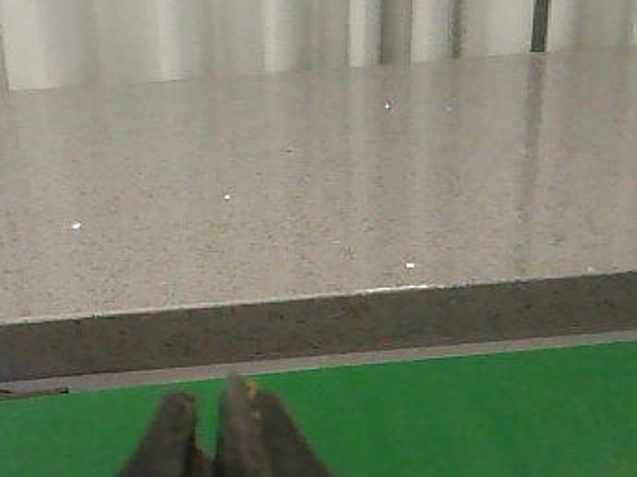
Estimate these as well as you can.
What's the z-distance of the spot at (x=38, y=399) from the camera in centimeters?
Approx. 50.6 cm
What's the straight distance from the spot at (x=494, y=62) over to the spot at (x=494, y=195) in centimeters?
Approx. 50.2 cm
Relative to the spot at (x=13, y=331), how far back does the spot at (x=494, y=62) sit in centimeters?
Approx. 64.0 cm
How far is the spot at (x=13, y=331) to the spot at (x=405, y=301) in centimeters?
Approx. 24.5 cm
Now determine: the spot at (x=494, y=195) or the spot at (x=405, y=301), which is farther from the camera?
The spot at (x=494, y=195)
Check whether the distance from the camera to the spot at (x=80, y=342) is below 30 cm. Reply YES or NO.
NO
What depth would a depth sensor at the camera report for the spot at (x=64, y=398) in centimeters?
Approx. 50.8 cm
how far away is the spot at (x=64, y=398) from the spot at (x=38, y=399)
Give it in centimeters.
Approx. 1.5 cm
